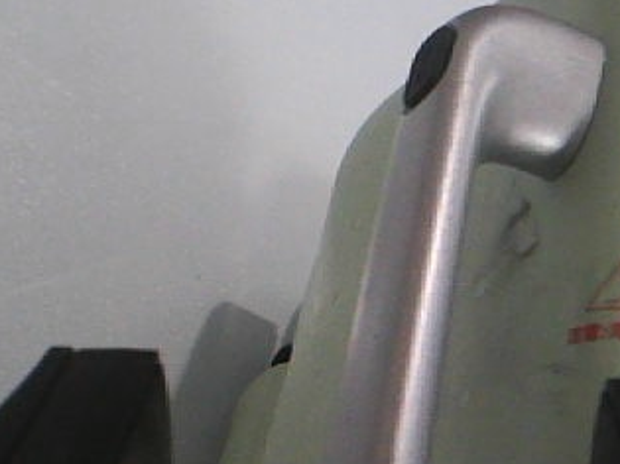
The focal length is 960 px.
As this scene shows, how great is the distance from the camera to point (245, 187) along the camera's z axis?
0.434m

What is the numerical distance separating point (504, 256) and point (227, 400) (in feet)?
0.672

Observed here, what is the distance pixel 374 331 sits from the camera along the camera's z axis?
0.171 metres

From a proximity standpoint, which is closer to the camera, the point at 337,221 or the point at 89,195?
the point at 337,221

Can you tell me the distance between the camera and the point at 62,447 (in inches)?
3.70

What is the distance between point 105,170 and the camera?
0.395m

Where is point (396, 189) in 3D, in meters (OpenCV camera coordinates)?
(0.017, -0.008, 0.189)

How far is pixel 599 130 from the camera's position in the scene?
0.204 metres

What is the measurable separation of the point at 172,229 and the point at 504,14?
0.225 metres

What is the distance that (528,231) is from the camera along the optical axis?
0.692 feet

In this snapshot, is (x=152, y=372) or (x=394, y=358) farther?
(x=394, y=358)

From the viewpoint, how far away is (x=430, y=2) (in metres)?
0.553

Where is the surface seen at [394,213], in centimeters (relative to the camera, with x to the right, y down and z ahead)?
(1.6, -0.4, 18.4)

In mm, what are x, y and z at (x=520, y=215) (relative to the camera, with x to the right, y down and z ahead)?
(48, -4, 217)

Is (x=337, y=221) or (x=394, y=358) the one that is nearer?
(x=394, y=358)

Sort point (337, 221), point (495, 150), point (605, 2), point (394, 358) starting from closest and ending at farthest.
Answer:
point (394, 358) → point (495, 150) → point (605, 2) → point (337, 221)

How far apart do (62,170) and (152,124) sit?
48 mm

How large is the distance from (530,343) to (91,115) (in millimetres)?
255

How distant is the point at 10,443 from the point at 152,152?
0.322 meters

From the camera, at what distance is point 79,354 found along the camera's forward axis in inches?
4.32

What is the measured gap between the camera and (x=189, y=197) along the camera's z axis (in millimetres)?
414

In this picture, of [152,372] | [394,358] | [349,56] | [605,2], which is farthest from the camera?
[349,56]

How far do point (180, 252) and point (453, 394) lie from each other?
214mm
